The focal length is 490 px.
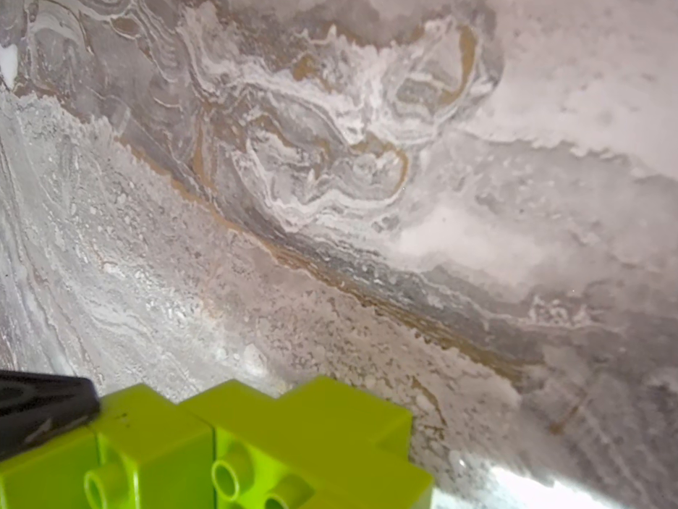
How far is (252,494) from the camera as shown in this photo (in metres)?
0.108

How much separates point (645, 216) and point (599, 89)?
0.078ft

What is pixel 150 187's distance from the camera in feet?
0.591

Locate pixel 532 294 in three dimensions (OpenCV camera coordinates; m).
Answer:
(0.042, 0.008, 0.105)

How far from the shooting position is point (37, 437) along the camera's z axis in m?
0.103

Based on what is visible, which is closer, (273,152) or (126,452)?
(126,452)

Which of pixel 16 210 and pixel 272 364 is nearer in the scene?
pixel 272 364

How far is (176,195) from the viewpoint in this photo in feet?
0.564

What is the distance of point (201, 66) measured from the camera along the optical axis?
0.511 ft

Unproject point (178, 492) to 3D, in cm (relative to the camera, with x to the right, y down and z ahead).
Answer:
(-3.7, 5.1, 10.8)

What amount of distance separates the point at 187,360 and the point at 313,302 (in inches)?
2.71

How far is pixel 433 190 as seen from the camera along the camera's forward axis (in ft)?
0.378

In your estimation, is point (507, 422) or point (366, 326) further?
point (366, 326)

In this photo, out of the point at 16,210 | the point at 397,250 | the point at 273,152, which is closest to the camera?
the point at 397,250

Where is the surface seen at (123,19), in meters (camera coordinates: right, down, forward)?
(-0.074, -0.074, 0.175)

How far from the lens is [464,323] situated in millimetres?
115

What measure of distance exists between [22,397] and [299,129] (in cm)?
9.1

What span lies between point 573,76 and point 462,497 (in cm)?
9.4

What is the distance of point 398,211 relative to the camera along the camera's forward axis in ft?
0.400

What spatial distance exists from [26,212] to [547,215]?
24.0cm

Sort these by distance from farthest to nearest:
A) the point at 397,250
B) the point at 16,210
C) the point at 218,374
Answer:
the point at 16,210 → the point at 218,374 → the point at 397,250

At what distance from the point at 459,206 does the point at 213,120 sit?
8.5cm

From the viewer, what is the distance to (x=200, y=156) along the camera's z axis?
0.162 metres
